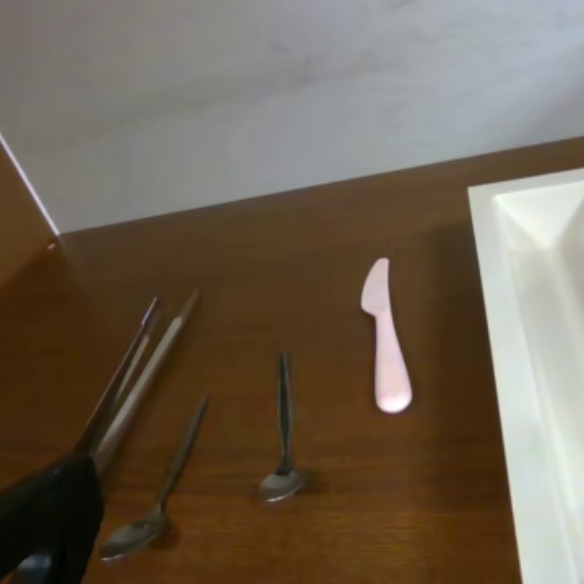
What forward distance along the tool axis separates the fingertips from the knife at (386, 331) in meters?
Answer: 0.244 m
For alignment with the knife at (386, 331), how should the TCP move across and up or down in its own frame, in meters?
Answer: right: 0.023 m, down: 0.111 m
